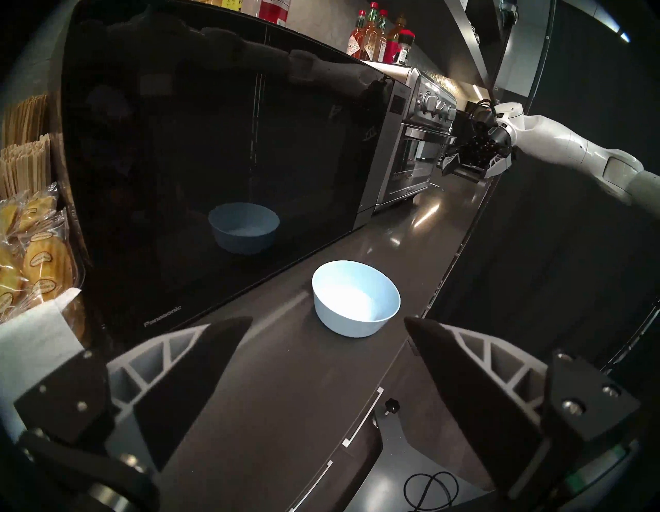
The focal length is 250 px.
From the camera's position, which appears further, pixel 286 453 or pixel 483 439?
pixel 286 453

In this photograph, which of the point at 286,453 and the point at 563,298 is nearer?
the point at 286,453

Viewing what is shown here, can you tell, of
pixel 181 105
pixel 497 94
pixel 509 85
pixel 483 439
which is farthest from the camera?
pixel 509 85

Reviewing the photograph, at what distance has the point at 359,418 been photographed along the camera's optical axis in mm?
243

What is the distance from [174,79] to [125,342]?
0.23 meters

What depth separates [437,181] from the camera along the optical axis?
4.058ft

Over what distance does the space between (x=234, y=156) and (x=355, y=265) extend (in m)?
0.23

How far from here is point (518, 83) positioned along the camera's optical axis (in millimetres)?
2017

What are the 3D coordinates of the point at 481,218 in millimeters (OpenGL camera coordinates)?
(628, 147, -984)

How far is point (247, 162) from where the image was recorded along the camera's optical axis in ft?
0.77

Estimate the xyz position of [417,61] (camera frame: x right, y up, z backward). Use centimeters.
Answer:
(47.6, 102.9, -120.2)

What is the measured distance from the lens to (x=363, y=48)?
1.951 ft

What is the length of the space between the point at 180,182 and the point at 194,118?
50mm

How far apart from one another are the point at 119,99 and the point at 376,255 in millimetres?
448

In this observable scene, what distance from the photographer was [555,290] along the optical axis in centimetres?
87.6

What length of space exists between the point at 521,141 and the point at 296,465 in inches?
28.06

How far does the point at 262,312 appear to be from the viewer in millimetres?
318

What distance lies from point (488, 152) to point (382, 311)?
0.42 meters

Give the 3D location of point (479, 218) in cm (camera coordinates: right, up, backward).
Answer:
(62.3, 14.7, -99.1)

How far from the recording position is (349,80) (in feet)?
0.96

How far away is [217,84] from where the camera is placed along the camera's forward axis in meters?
0.17

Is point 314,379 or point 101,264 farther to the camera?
point 314,379

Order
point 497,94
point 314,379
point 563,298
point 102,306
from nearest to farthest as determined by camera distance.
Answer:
1. point 102,306
2. point 314,379
3. point 563,298
4. point 497,94
